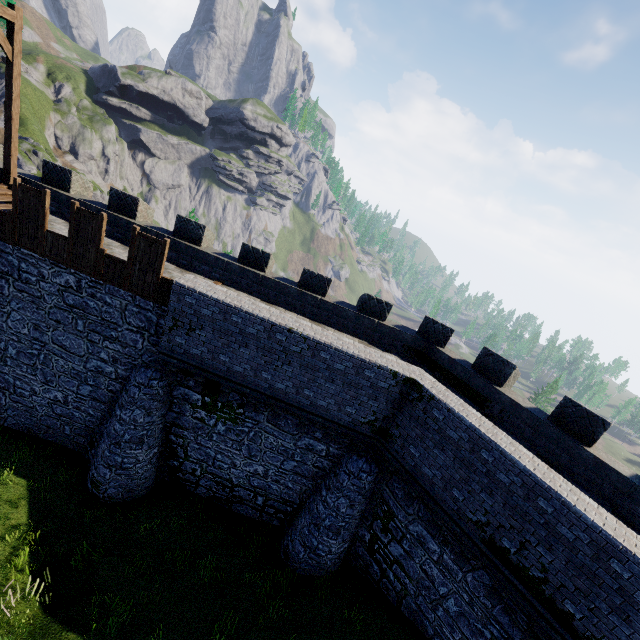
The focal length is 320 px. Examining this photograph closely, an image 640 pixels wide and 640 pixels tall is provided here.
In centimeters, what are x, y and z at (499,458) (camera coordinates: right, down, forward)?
(460, 355, 820)

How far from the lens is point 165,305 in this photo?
10.7 meters

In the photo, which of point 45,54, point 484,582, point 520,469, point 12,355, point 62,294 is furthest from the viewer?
point 45,54

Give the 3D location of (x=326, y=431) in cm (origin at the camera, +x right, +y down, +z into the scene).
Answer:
(23, 392, 1126)

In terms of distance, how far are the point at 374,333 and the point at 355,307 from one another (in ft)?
4.78

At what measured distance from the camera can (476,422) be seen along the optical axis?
8.91m

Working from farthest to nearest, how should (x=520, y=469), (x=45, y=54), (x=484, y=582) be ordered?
(x=45, y=54), (x=484, y=582), (x=520, y=469)

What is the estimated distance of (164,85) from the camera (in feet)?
248

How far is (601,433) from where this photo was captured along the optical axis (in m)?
10.0

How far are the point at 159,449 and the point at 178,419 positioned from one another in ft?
4.85

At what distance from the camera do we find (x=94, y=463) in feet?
38.7

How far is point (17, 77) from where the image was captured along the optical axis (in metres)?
11.6

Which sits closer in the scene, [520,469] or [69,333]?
[520,469]

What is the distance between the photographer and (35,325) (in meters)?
11.6

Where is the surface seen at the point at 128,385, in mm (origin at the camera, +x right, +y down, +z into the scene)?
(-6863, 2348, 11469)

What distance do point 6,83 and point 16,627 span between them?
670 inches

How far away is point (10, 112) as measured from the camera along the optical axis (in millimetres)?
11852

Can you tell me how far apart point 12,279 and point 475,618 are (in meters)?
18.0

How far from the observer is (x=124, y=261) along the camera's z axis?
34.0 feet

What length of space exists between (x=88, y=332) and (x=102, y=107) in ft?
302

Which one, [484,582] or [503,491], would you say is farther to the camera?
[484,582]

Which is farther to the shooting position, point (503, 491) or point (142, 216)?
point (142, 216)

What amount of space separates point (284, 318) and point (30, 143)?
213 feet
